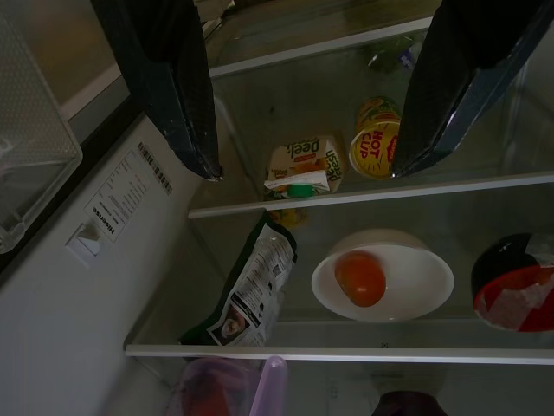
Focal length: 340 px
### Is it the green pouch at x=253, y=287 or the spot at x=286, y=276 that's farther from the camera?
spot at x=286, y=276

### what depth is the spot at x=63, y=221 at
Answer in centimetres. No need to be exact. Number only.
29

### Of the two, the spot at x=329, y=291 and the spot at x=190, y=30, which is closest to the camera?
spot at x=190, y=30

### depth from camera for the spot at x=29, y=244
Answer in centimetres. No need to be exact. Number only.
27

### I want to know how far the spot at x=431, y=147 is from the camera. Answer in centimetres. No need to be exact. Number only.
9

